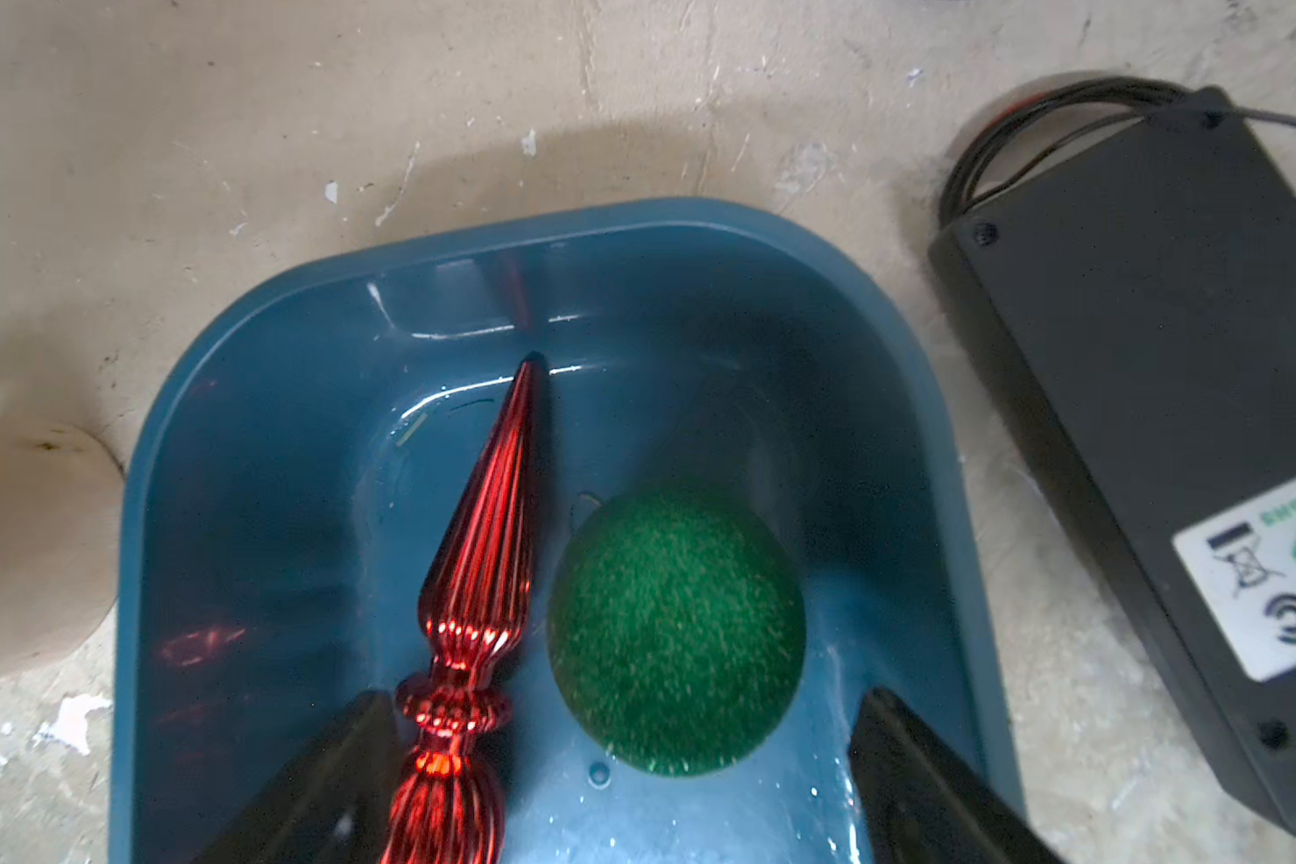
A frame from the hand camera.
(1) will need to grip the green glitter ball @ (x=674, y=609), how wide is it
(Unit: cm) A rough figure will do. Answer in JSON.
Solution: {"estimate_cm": 5}
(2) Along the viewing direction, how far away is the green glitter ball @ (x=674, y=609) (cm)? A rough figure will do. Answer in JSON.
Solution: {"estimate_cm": 12}
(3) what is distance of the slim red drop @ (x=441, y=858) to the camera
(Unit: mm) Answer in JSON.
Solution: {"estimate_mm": 136}
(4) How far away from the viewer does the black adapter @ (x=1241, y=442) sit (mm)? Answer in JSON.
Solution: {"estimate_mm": 127}
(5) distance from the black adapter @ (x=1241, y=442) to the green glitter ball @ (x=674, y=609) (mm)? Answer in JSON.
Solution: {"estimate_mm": 128}
